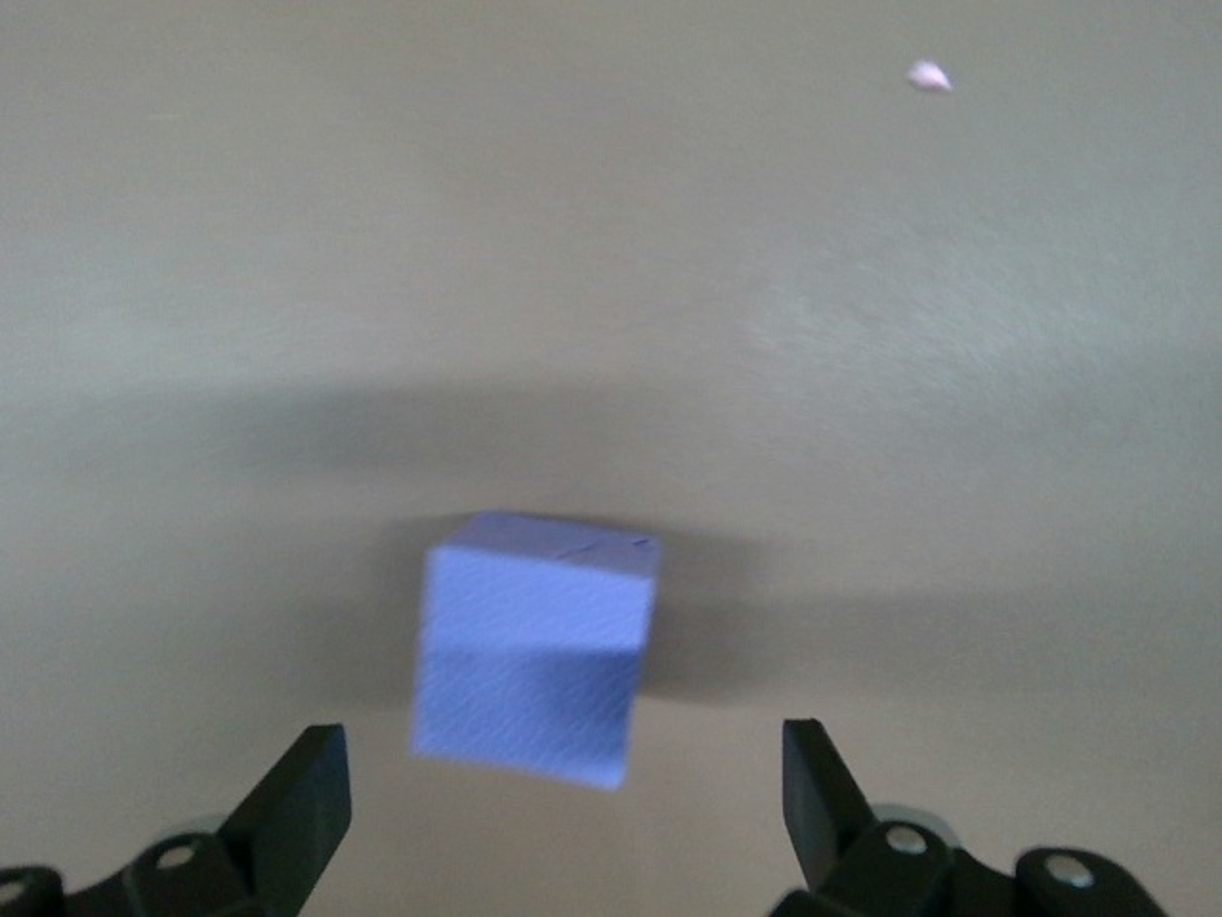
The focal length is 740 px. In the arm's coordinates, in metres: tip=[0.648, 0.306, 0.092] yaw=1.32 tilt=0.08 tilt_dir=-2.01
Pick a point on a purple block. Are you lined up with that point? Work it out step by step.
Purple block: pixel (537, 648)
Going straight down, the gripper lands at: (583, 673)
Gap right in the image ≈ -0.013 m
Gap up in the image ≈ 0.007 m
Image right, in the arm's axes = (cos(yaw), sin(yaw)) = (cos(1.32), sin(1.32)) = (0.248, 0.969)
Image up, in the arm's axes = (-sin(yaw), cos(yaw)) = (-0.969, 0.248)
Move = gap right × image right + gap up × image up = -0.013 × (0.248, 0.969) + 0.007 × (-0.969, 0.248) = (-0.010, -0.011) m
Goal = tip + move = (0.648, 0.306) + (-0.010, -0.011) = (0.638, 0.295) m
Distance to move = √((-0.010)² + (-0.011)²) = 0.015 m
Lined up (within 0.02 m)? 0.015 < 0.02, so yes
